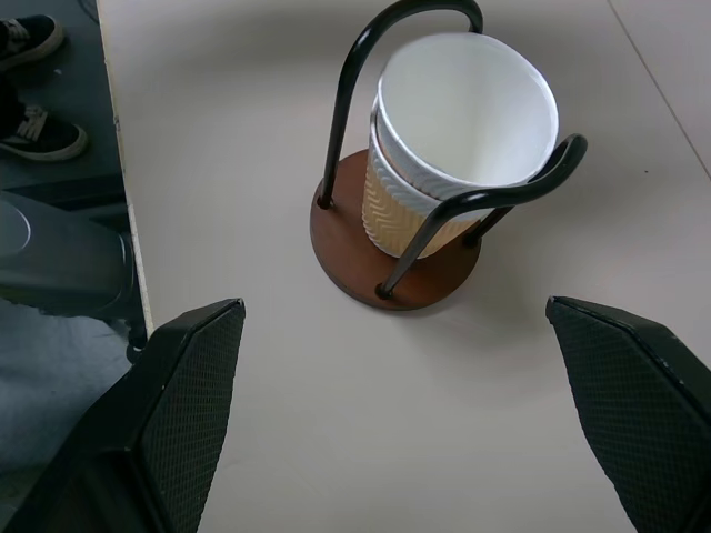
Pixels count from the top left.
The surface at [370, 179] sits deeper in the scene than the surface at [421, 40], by 31 mm.
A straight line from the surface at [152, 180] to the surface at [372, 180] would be 144 mm long.
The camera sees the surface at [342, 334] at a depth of 252 mm.
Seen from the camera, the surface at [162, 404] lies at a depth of 62 mm.
